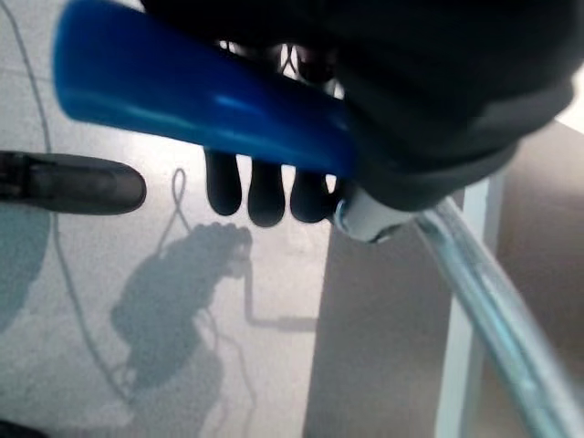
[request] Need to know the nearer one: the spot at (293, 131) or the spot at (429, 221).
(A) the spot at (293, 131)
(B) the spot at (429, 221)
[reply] (A)
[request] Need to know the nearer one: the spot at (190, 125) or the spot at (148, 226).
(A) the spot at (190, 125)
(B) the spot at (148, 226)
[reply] (A)
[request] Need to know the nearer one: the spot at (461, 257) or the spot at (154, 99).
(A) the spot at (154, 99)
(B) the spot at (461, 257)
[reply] (A)
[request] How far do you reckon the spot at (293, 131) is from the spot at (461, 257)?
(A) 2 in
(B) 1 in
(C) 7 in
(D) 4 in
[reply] (D)
